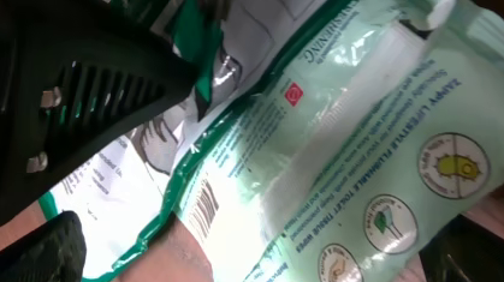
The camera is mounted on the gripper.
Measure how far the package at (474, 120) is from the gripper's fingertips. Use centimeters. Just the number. 5.9
